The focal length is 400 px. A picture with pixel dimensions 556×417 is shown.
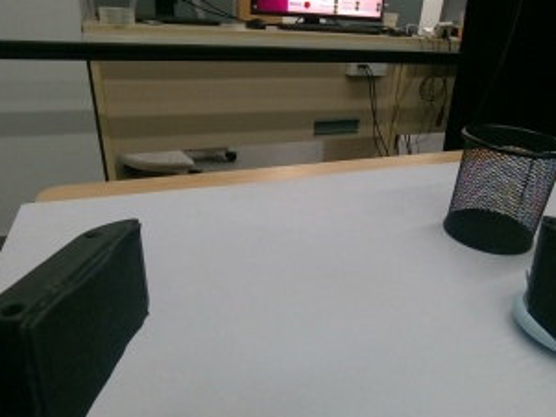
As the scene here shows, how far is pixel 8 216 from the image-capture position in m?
1.38

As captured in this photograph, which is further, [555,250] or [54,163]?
[54,163]

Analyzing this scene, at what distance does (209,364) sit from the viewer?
233 millimetres

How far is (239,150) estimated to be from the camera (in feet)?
7.94

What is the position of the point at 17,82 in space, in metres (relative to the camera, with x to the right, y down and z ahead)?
(-0.770, -0.375, 1.211)

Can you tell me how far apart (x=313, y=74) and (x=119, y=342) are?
1.57 metres

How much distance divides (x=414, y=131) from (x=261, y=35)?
2.804 ft

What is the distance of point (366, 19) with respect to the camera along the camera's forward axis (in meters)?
1.82

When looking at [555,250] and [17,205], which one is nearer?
[555,250]

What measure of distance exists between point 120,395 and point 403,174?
0.43m

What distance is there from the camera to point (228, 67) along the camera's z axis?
1428 millimetres

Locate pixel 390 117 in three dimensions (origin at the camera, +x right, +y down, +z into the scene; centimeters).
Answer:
(49.7, -40.3, 174.5)

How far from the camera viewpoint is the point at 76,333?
0.218 feet

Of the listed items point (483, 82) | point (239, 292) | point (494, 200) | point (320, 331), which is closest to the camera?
point (320, 331)

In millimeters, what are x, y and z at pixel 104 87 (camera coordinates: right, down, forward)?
(-568, -397, 1333)

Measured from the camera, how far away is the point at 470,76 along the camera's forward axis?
4.732 feet

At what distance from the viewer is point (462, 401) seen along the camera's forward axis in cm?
21.4

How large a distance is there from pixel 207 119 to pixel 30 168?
0.61 metres

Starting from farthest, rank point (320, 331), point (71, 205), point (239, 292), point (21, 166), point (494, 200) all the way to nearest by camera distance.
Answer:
point (21, 166), point (71, 205), point (494, 200), point (239, 292), point (320, 331)

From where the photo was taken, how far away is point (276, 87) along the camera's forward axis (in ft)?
4.99

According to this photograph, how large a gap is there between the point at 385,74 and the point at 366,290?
1519 millimetres

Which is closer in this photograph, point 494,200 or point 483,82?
point 494,200

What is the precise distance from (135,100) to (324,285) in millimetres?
1270
